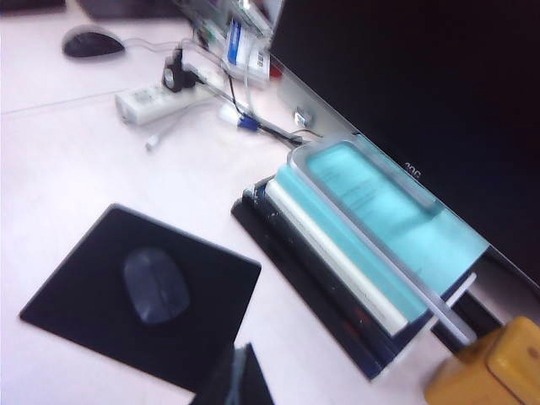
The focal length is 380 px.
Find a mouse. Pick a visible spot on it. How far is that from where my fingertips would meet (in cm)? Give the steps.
Where the fingertips would meet: at (238, 350), depth ~ 9.6 cm
Mouse: at (154, 284), depth ~ 43.3 cm
Forward = object depth - fingertip depth = 43.3 - 9.6 = 33.7 cm
Right of the fingertips ~ -12.6 cm
Down from the fingertips ~ 5.7 cm
Straight-line distance = sqrt(forward**2 + right**2 + down**2) = sqrt(33.7**2 + (-12.6)**2 + 5.7**2) = 36.4 cm
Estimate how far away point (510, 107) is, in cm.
34.4
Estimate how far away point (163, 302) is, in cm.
42.7
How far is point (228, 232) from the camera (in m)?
0.553
